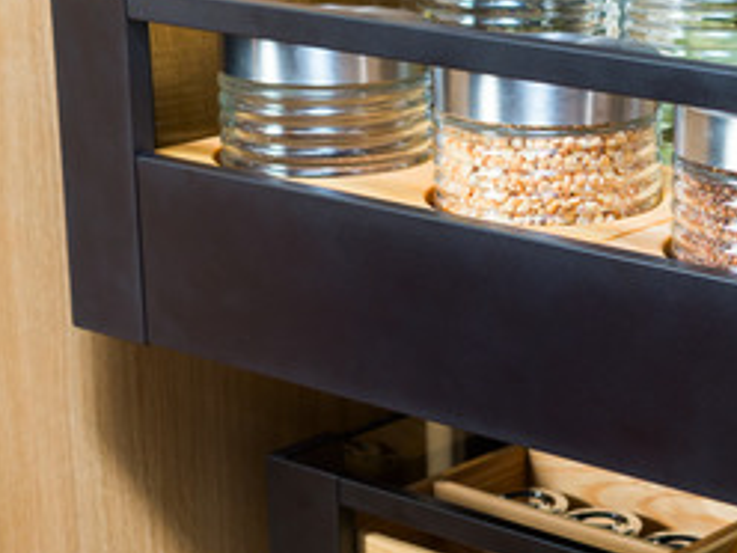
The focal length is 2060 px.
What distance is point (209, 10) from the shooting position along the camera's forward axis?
1010 millimetres

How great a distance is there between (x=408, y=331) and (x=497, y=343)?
0.18ft

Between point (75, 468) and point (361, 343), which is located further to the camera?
point (75, 468)

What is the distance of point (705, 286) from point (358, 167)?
27 cm

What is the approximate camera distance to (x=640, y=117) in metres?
0.97

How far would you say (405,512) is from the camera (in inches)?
44.7

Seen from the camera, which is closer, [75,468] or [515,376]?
[515,376]

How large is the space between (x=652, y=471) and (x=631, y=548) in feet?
0.94

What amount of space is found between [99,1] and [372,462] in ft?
1.22

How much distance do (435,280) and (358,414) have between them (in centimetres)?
42

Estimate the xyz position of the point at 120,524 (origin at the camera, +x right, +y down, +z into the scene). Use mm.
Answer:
(-146, 147, 1234)

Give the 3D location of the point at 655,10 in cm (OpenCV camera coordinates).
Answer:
(14, -13, 103)

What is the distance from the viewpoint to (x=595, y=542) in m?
1.15

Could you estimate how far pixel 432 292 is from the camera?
3.13ft

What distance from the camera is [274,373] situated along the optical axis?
105 centimetres

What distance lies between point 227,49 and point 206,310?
0.13 meters

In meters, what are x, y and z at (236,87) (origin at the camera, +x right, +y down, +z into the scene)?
(-0.07, -0.10, 1.06)

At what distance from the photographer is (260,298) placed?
1.03 meters

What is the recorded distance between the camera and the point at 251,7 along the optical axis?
3.28 feet

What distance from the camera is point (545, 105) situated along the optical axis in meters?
0.95

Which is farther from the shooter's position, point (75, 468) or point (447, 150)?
point (75, 468)
